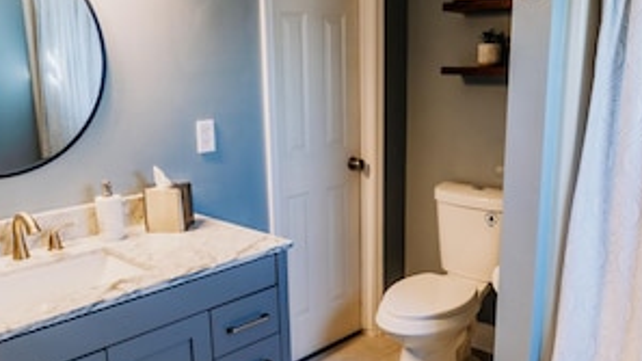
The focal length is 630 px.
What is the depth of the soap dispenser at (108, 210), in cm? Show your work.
Edge pixels: (108, 181), (113, 239)
Actual span ~ 18.2 cm
Apparent span = sqrt((113 - 108)**2 + (239 - 181)**2) = 58 px
Depth = focal length * actual span / apparent span = 630 * 18.2 / 58 = 197.7 cm
